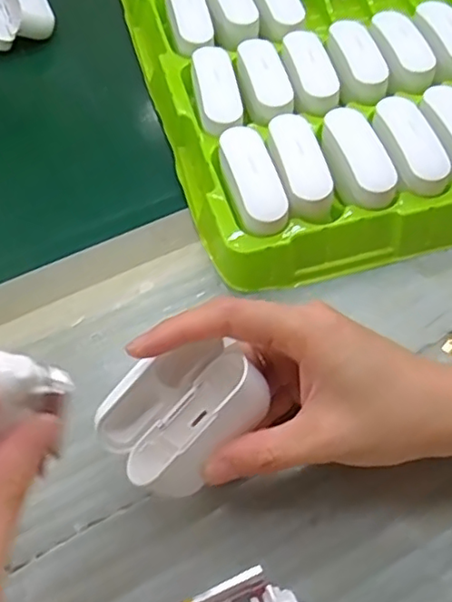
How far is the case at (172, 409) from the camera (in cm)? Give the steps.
Edges: (244, 351), (128, 479)
True size: about 7.2 cm
Apparent size = sqrt((244 - 128)^2 + (479 - 351)^2) = 173 px
Focal length: about 600 px
Depth = focal length * true size / apparent size = 600 * 7.2 / 173 = 25.0 cm
